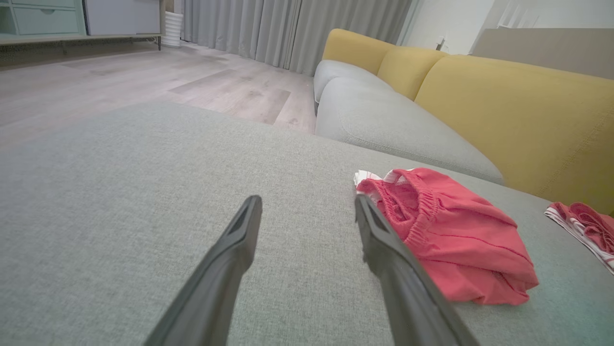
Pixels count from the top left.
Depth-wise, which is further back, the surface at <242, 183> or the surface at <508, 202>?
The surface at <508, 202>.

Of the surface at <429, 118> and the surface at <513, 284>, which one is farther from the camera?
The surface at <429, 118>.

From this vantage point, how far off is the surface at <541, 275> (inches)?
9.9 inches.

